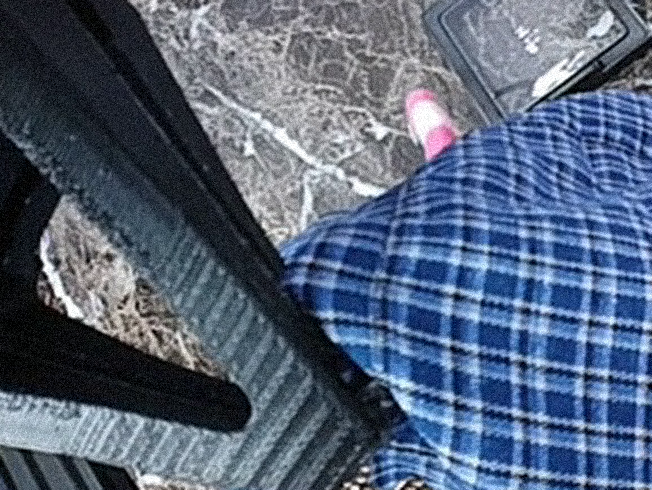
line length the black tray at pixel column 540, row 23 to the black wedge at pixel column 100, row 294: 270 mm
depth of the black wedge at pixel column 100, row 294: 413 mm
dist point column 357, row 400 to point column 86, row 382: 37 mm
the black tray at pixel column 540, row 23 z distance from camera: 278 mm
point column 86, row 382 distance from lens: 101 mm
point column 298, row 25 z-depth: 354 mm
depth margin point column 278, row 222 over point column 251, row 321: 253 mm
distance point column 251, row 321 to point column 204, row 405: 16 mm
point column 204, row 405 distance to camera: 100 mm
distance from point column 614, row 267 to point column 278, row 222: 247 mm
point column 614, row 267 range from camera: 108 mm
